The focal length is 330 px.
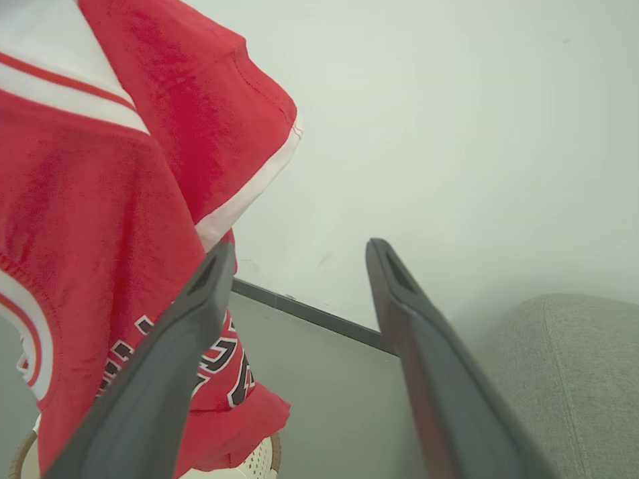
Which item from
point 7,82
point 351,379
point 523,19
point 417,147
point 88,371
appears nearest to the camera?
point 7,82

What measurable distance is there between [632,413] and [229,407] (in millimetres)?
310

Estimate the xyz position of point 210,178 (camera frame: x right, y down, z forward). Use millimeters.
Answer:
(-62, -35, 183)

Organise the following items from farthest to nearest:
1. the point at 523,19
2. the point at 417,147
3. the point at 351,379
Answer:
1. the point at 351,379
2. the point at 417,147
3. the point at 523,19

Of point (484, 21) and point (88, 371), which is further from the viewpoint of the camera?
point (484, 21)

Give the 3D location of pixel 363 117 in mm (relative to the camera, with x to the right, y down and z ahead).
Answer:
(63, -174, 479)

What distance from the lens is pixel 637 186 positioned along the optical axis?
40.1 cm

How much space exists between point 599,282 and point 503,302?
119 millimetres

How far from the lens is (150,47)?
0.154 metres

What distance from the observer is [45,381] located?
0.136 meters

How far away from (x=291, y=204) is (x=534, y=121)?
0.362m

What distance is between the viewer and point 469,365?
0.064 meters

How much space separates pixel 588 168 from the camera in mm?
412

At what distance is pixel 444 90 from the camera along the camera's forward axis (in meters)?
0.425

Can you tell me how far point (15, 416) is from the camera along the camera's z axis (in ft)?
1.576

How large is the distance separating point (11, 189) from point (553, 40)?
48.0 cm

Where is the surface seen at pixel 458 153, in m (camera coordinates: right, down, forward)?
(0.184, -0.114, 0.456)

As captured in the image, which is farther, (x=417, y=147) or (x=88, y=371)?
(x=417, y=147)

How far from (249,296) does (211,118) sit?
61.9 cm

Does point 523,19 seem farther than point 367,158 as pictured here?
No

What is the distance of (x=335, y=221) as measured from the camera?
57.9 centimetres

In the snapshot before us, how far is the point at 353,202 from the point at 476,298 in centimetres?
24.6

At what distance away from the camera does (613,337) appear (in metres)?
0.344
